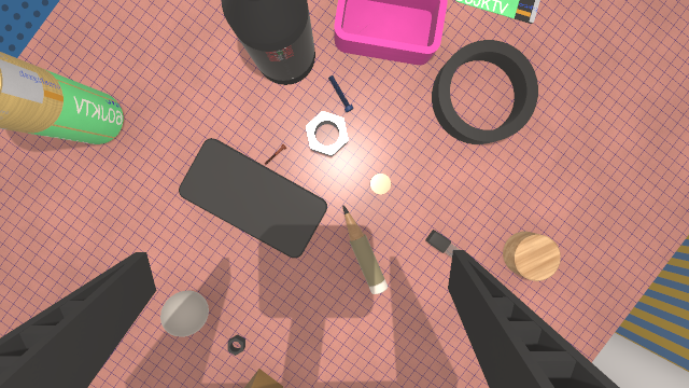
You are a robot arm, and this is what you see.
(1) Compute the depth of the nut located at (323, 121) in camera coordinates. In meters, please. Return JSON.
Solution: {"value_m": 0.334}
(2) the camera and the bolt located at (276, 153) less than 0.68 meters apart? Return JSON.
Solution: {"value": true}
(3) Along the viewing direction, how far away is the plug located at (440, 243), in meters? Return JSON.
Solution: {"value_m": 0.348}
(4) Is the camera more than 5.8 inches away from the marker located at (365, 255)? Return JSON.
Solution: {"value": true}
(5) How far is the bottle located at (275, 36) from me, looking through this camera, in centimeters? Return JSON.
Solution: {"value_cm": 24.4}
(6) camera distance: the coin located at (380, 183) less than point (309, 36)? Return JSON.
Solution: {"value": false}
